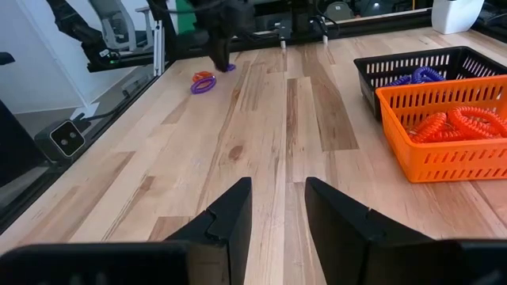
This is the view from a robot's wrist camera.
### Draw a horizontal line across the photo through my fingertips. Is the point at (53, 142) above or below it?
above

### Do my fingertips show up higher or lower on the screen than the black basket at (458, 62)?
lower

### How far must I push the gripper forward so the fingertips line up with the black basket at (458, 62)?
0.282 m

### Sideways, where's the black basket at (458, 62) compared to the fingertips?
0.273 m right

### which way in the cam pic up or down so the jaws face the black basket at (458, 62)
up

